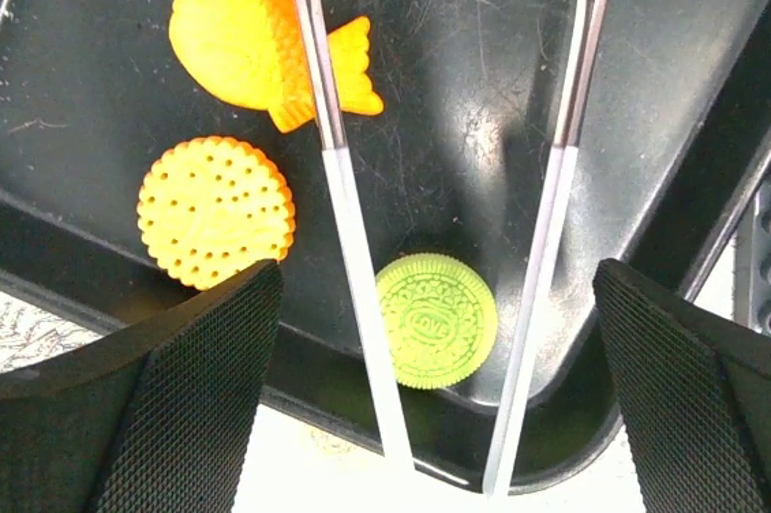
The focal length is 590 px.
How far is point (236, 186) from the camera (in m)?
0.175
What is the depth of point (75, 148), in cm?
18.4
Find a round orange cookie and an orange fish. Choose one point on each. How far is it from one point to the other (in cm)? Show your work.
Round orange cookie: pixel (214, 199), depth ≈ 17.6 cm
Orange fish: pixel (235, 32), depth ≈ 16.3 cm
Gap across the image ≈ 4.8 cm
Depth gap = 17.6 − 16.3 = 1.3 cm
Distance = √(gap across the image² + depth gap²) = √(4.8² + 1.3²) = 5.0 cm
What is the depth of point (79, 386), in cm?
6.9
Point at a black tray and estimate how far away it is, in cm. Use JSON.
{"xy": [34, 96], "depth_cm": 18.1}
